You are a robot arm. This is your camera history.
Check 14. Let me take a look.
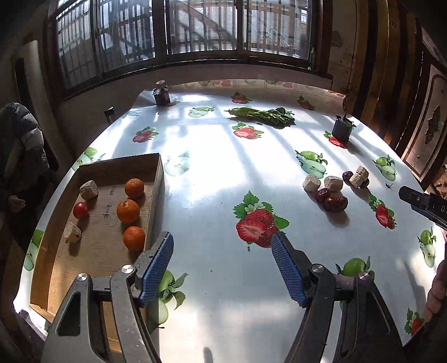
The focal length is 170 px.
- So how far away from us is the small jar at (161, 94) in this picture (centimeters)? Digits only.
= 54.0
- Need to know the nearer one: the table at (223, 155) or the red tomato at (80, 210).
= red tomato
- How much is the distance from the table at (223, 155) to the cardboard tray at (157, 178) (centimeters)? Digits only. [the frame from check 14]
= 13.8
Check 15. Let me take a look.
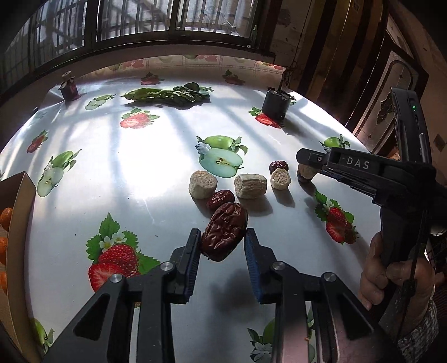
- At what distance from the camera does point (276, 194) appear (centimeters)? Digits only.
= 20.6
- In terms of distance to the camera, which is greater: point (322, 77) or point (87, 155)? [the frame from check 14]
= point (322, 77)
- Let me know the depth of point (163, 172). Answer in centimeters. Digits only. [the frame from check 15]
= 19.8
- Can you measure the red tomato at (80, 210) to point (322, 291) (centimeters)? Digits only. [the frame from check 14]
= 31.6
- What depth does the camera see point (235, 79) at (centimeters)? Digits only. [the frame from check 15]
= 48.9
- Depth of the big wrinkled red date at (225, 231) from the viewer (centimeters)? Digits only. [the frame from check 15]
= 11.4
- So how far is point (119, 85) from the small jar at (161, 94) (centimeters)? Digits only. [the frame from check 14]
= 93.0
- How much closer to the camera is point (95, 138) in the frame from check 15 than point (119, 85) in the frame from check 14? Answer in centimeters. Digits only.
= 81.3
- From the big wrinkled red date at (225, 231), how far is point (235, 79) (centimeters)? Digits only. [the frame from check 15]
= 54.3
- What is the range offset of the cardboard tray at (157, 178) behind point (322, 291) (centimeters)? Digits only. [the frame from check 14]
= 19.7
